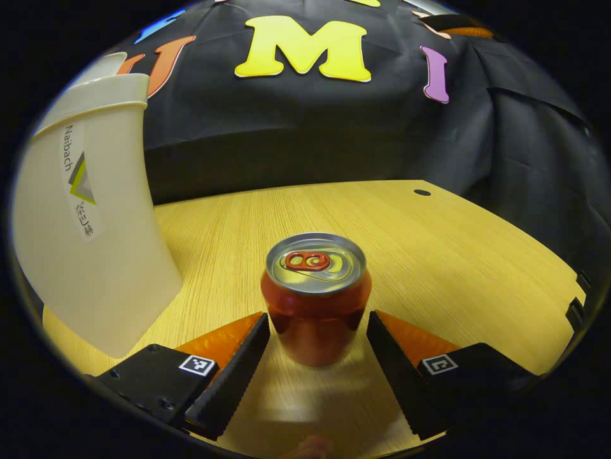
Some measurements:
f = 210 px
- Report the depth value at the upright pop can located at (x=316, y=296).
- roughly 8.4 cm
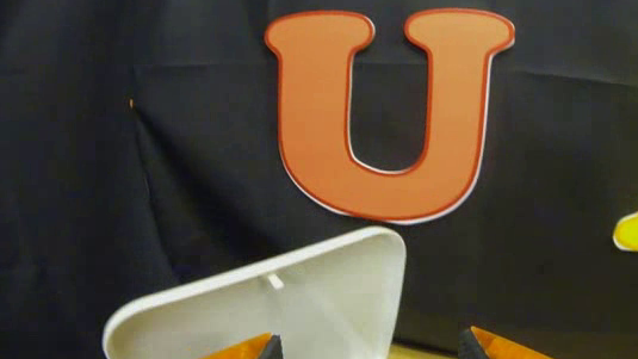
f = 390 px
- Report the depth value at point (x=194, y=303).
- roughly 14.9 cm
